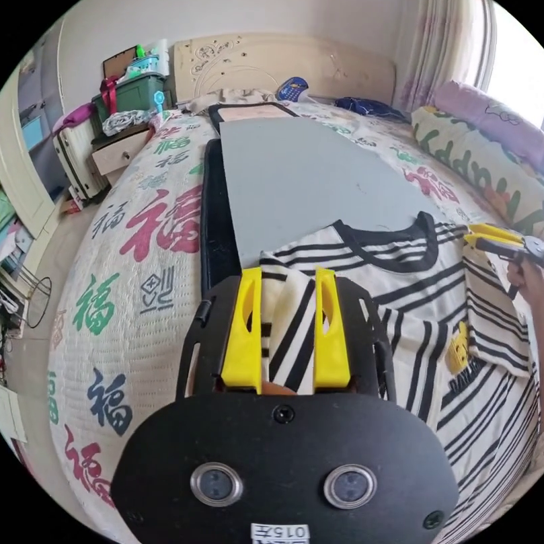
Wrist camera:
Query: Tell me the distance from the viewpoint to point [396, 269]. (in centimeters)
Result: Around 29.6 cm
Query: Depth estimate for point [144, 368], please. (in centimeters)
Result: Around 22.5 cm
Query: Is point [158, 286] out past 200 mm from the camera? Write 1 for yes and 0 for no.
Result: 1
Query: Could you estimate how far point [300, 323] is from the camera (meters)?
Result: Around 0.247 m
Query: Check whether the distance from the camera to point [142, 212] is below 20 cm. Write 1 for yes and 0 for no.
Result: 0
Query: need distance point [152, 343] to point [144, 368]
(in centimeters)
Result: Around 4.1 cm
